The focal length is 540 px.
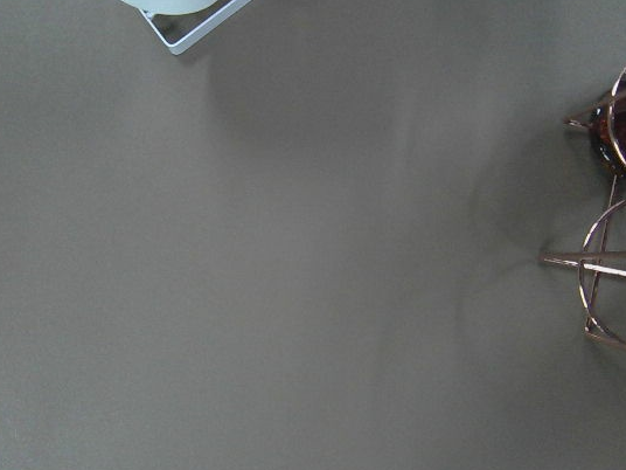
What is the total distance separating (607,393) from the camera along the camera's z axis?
358 millimetres

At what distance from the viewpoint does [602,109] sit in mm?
353

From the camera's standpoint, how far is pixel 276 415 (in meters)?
0.351

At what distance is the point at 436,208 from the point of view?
1.169 feet

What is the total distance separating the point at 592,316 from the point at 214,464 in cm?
26.6

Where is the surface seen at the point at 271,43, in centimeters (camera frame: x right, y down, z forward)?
(-2.7, -12.3, 35.5)

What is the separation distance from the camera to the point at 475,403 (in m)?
0.355

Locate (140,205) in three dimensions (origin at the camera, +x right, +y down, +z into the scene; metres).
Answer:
(-0.111, -0.019, 0.349)

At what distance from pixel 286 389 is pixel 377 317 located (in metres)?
0.076

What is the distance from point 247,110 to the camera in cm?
35.3

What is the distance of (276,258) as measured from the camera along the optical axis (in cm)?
35.2

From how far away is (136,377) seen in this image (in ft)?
1.142

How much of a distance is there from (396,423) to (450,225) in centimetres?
13.5

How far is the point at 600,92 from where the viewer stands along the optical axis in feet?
1.187

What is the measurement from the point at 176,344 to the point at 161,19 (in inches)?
8.13

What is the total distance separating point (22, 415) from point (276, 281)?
18.7 centimetres

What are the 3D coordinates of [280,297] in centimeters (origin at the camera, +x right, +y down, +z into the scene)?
(-2.1, 4.1, 35.2)

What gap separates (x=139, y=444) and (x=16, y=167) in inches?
7.71
